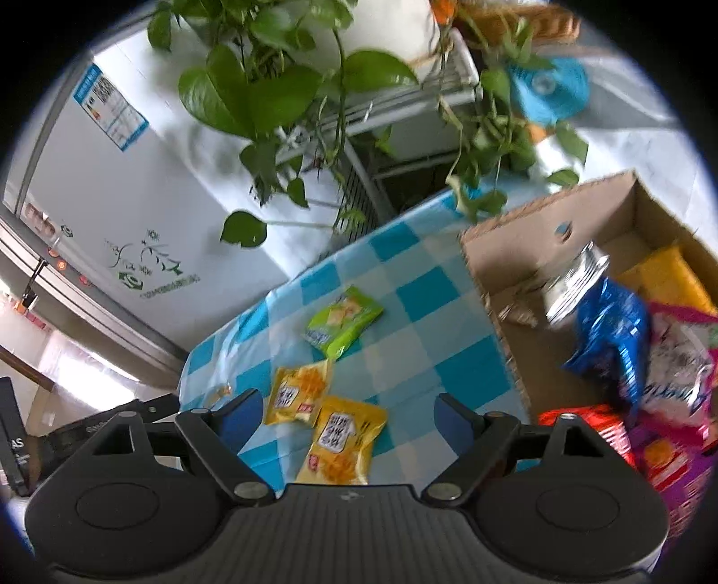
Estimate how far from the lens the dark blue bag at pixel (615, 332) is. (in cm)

approx. 15.4 centimeters

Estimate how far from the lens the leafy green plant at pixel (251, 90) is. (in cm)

approx. 20.6 centimeters

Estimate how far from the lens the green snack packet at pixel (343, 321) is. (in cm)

approx. 35.0 centimeters

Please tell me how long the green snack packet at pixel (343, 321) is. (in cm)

approx. 8.2 centimeters

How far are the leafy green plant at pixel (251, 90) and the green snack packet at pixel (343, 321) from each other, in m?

approx. 0.239 meters

